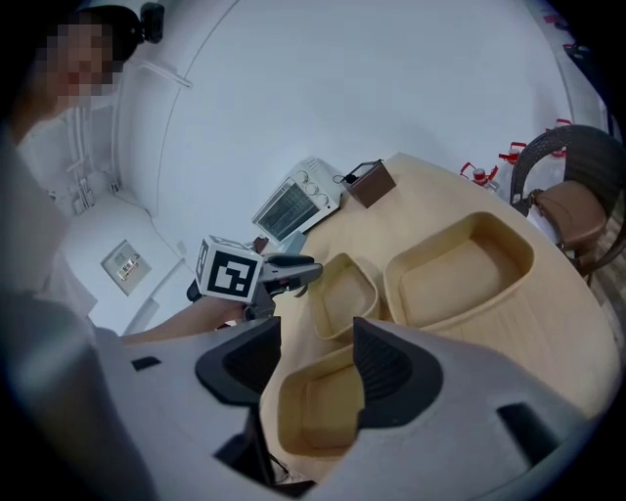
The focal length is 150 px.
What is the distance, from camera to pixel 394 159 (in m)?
0.593

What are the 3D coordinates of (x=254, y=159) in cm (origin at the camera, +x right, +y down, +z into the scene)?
(-36.9, -53.9, 80.1)

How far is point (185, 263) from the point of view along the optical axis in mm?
1701

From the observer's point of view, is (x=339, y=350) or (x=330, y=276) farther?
(x=330, y=276)

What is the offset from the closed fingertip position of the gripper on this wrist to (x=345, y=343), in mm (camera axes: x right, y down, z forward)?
(55, 99, 94)

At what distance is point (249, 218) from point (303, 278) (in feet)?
3.373

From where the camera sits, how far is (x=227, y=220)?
116.7 cm

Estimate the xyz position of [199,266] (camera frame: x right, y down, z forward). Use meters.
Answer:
(-0.149, 0.027, 0.161)

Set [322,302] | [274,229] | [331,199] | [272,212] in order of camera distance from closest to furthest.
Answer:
[322,302] < [331,199] < [272,212] < [274,229]

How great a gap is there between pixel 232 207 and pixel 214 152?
1.441 feet

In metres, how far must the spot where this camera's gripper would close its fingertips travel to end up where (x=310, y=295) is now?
0.191

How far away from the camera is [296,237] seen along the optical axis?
677mm

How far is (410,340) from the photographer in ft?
0.208

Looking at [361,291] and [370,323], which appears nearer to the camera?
[370,323]

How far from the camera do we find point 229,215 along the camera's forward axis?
1.130 meters

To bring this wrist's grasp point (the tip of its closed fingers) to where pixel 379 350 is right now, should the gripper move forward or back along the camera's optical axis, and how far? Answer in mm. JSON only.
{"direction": "back", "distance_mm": 34}

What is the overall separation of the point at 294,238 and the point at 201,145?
39.43 inches

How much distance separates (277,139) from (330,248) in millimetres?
700

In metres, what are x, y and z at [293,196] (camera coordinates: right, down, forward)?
(-0.091, -0.221, 0.633)

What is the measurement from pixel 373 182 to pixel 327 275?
0.320m

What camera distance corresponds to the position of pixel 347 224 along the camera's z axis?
0.492 meters

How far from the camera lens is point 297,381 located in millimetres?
174

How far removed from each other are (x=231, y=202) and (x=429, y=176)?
1.213m

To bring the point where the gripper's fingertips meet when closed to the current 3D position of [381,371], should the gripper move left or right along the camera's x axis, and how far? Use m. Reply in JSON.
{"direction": "right", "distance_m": 0.047}

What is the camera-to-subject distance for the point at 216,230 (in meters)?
1.279

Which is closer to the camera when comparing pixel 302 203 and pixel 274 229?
pixel 302 203

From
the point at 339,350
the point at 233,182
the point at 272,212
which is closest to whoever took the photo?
the point at 339,350
